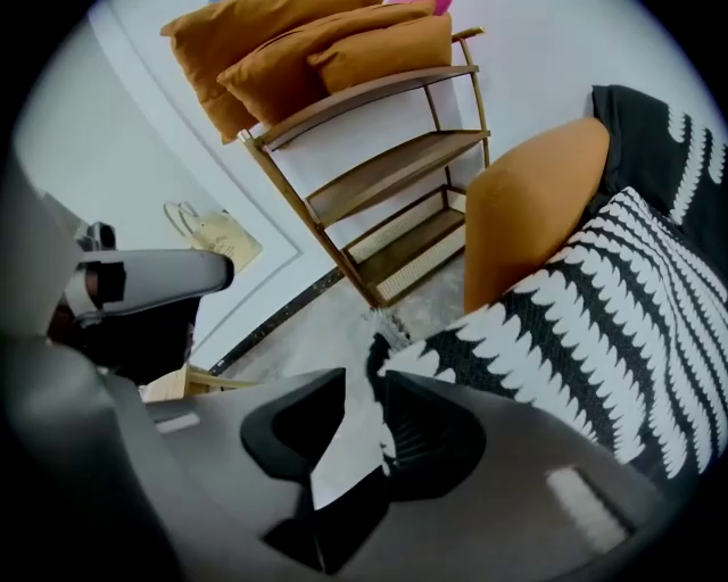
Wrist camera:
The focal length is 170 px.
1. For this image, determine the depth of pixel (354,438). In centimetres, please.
About 48.1 centimetres
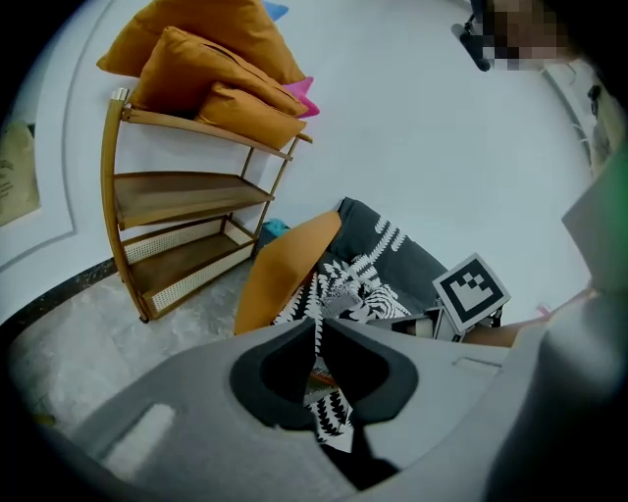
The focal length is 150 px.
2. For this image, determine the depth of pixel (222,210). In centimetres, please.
About 45.6 centimetres
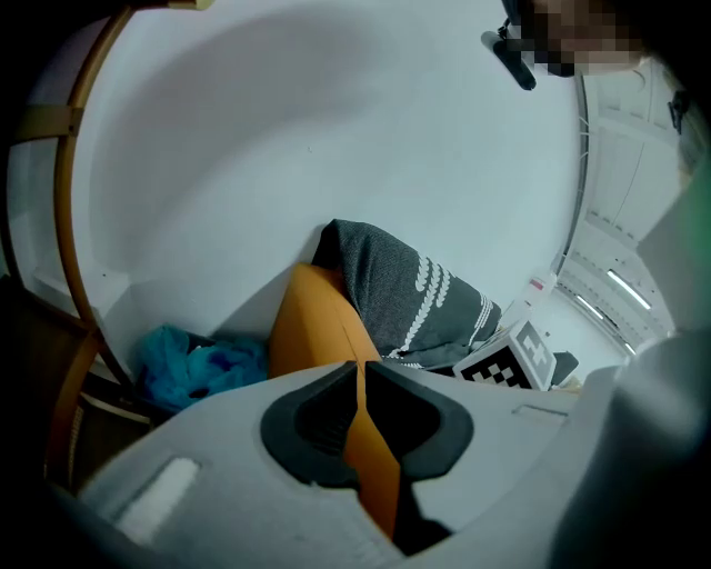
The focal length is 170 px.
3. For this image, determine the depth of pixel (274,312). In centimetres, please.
About 37.0 centimetres
